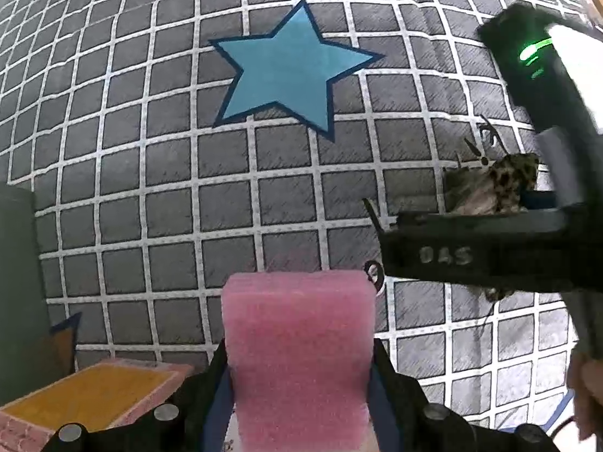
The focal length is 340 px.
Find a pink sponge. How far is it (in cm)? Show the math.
Location: (300, 333)
Opposite edges: (230, 366), (370, 362)
Size in pixels = √((370 − 230)² + (366 − 362)²) = 140 px
Physical size ≈ 4.3 cm
Distance from the camera = focal length × physical size ÷ size in pixels = 340 × 4.3 ÷ 140 = 10.4 cm
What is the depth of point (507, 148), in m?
0.214
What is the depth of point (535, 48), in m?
0.067
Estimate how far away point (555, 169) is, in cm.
7.8
